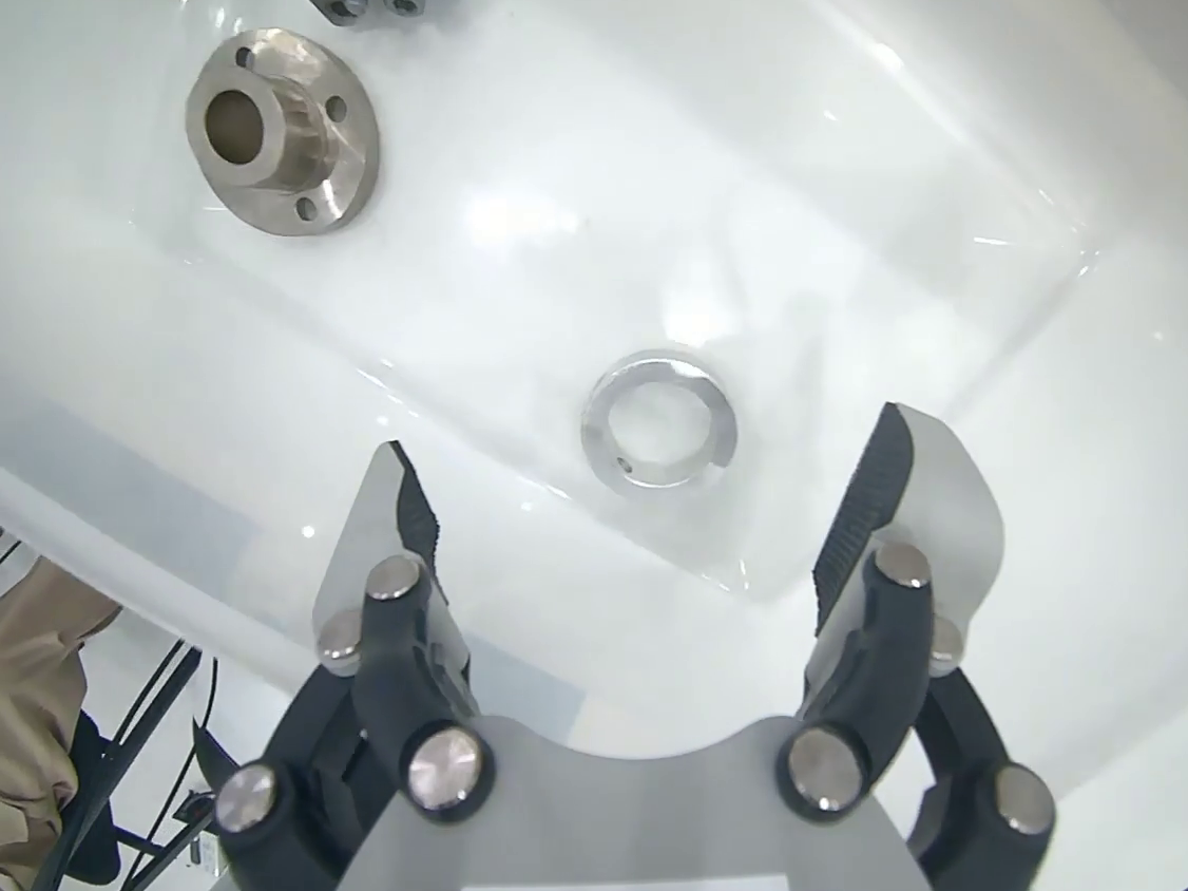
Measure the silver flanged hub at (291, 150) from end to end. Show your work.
True size ≈ 6.0 cm
Edge pixels: (241, 34), (325, 230)
Size in the image = √((325 − 241)² + (230 − 34)²) = 213 px
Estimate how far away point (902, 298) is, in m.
0.162
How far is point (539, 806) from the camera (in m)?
0.055
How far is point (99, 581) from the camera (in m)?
0.218
